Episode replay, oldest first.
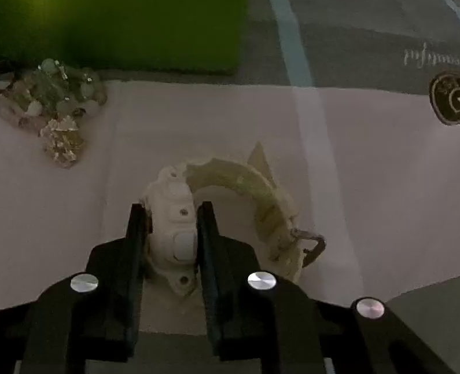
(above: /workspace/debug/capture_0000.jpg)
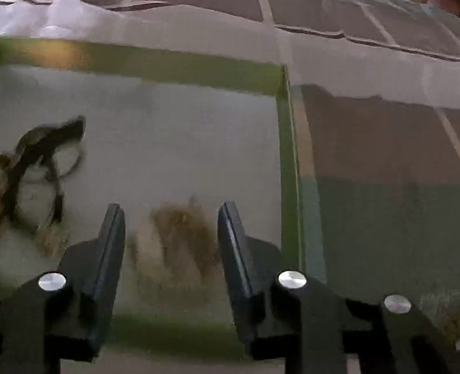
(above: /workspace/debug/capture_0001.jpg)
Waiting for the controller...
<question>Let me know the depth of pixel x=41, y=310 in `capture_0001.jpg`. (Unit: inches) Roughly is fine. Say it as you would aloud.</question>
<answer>Three inches</answer>
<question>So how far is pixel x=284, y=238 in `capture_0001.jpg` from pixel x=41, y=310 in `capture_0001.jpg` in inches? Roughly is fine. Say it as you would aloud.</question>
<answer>Six inches</answer>
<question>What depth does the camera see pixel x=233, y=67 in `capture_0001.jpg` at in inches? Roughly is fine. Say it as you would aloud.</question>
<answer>Eleven inches</answer>
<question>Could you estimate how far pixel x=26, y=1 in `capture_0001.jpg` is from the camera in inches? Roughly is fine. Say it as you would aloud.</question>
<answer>Seventeen inches</answer>
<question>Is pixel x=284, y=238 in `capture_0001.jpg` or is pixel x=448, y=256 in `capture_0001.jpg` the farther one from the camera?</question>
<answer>Pixel x=448, y=256 in `capture_0001.jpg`</answer>
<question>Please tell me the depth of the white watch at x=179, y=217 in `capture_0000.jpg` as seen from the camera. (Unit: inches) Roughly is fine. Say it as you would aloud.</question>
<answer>Four inches</answer>
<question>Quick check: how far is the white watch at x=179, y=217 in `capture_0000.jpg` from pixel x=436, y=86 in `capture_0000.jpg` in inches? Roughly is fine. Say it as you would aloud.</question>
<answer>Eight inches</answer>
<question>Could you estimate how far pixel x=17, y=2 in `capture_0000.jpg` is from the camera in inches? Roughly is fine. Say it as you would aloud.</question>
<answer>Six inches</answer>
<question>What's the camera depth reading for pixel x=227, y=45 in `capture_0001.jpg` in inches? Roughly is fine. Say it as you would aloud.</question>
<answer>Fifteen inches</answer>
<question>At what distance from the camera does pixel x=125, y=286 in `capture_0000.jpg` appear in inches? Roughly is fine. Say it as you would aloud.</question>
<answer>Three inches</answer>
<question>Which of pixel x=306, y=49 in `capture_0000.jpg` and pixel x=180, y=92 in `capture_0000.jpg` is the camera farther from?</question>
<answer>Pixel x=306, y=49 in `capture_0000.jpg`</answer>
